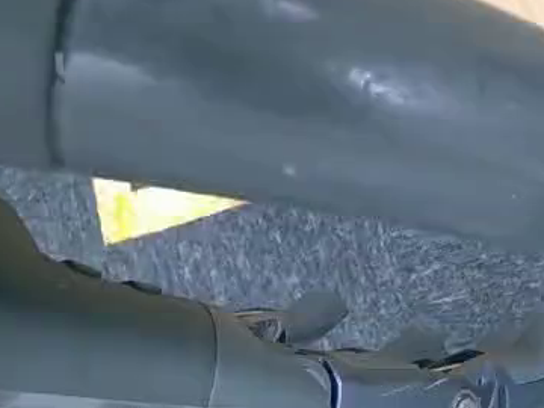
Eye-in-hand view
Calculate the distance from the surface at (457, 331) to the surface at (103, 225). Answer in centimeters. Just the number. 49.7
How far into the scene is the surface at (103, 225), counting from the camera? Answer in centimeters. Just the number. 94.5
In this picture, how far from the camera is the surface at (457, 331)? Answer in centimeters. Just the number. 70.8
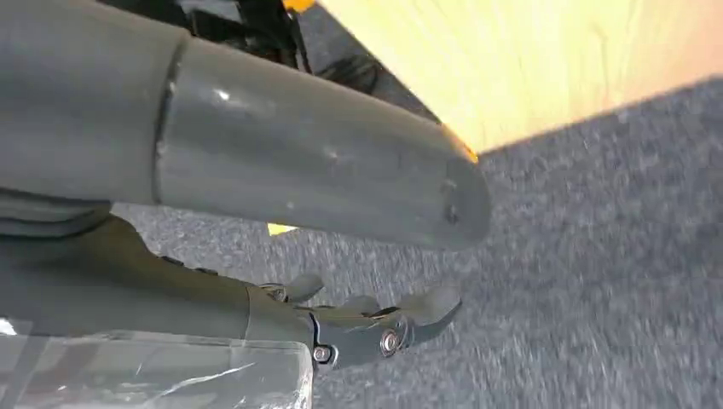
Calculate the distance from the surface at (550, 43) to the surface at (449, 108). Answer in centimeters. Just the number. 13.4
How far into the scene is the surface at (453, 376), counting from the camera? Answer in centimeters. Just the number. 66.5
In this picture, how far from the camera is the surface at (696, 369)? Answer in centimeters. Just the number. 50.9
